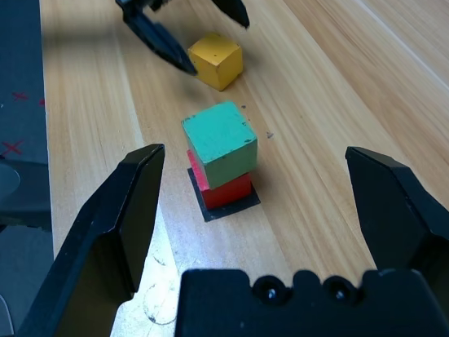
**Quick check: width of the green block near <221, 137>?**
1.6 in

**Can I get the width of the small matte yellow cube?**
2.1 in

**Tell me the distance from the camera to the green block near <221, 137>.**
8.4 in

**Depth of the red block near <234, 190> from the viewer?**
10.1 in

